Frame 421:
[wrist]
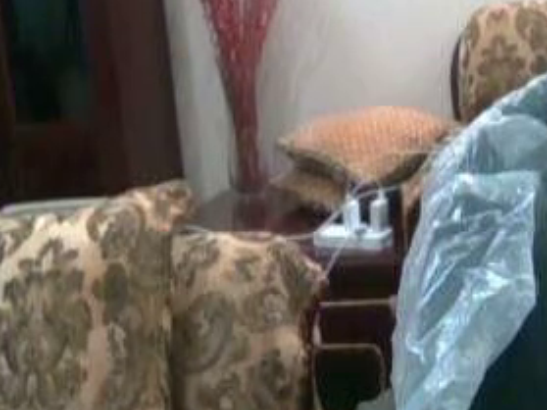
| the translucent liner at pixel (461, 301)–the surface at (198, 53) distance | 8 ft |
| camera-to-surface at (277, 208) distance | 7 ft |
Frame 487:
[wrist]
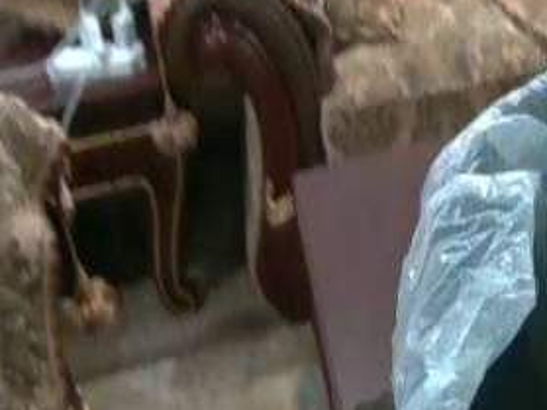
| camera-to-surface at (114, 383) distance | 5 ft |
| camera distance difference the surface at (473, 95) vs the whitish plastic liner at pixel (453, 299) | 4 ft |
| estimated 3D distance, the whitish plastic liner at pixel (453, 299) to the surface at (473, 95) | 4 ft |
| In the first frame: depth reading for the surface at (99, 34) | 7 ft |
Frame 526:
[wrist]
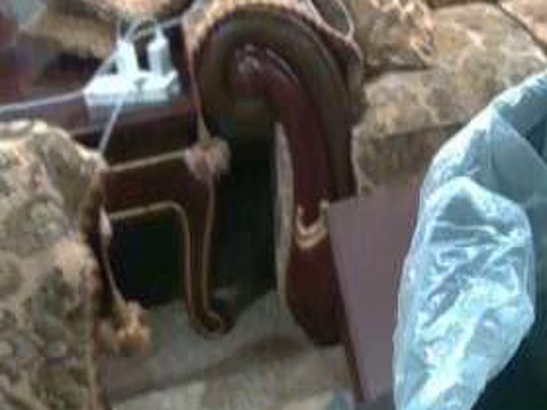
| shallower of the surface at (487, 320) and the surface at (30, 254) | The surface at (487, 320) |
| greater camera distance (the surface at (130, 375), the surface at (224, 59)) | The surface at (130, 375) |
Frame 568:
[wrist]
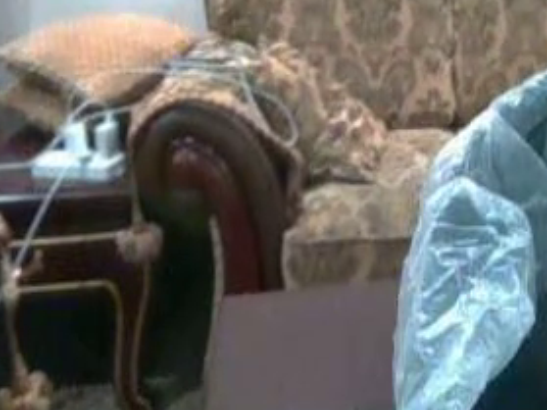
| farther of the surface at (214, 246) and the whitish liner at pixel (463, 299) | The surface at (214, 246) |
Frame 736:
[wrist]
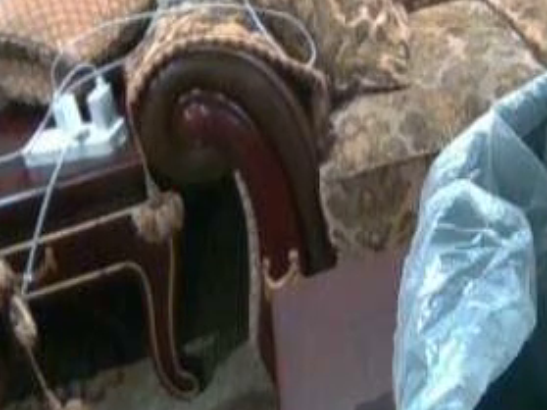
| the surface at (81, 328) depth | 5 ft |
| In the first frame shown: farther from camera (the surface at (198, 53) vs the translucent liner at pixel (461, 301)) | The surface at (198, 53) |
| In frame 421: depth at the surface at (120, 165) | 8 ft |
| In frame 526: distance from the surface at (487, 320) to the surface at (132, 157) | 5 ft |
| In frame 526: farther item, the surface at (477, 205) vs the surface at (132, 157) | The surface at (132, 157) |
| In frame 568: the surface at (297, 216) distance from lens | 5 ft |
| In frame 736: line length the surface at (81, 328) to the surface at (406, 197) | 3 ft |
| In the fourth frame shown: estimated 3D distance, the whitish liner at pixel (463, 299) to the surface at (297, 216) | 4 ft |
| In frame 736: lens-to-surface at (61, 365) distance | 5 ft |
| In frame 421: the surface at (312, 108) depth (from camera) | 8 ft |
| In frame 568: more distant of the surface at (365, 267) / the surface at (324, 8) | The surface at (324, 8) |
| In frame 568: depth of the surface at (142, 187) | 5 ft |
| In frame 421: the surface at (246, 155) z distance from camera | 8 ft |
